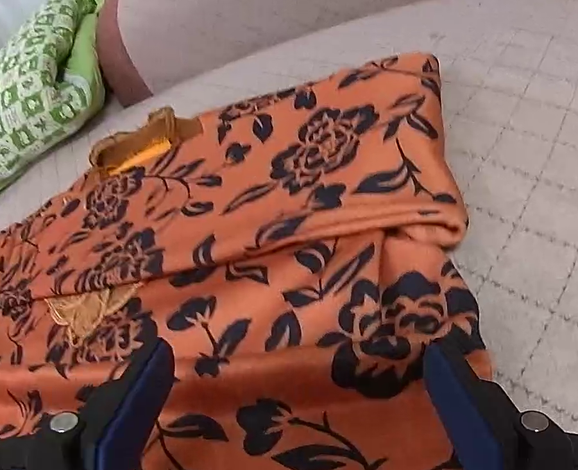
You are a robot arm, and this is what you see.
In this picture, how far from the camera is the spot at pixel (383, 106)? 230 mm
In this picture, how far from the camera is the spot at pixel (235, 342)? 175 mm
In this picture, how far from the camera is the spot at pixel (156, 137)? 364 mm
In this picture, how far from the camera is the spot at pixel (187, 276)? 223 mm
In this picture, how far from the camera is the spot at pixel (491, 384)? 83 mm
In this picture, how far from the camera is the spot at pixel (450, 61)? 282 mm
